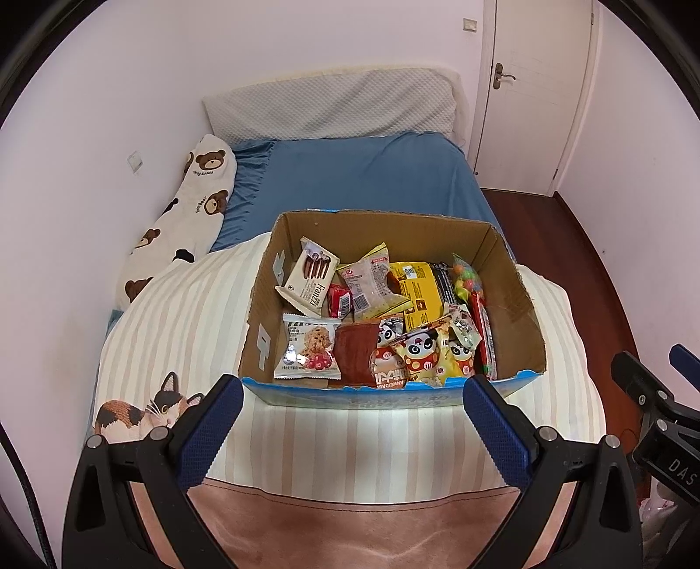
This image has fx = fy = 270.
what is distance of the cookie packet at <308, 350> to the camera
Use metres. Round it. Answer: 0.34
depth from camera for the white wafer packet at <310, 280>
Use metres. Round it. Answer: 0.38
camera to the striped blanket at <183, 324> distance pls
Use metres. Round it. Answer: 0.38
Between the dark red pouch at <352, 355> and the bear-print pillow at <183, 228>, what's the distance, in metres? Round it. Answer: 1.05
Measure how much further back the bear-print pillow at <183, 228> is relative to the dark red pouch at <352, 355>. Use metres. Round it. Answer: 0.65
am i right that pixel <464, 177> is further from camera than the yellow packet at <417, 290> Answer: yes
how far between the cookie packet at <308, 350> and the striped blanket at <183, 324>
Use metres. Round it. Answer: 0.23
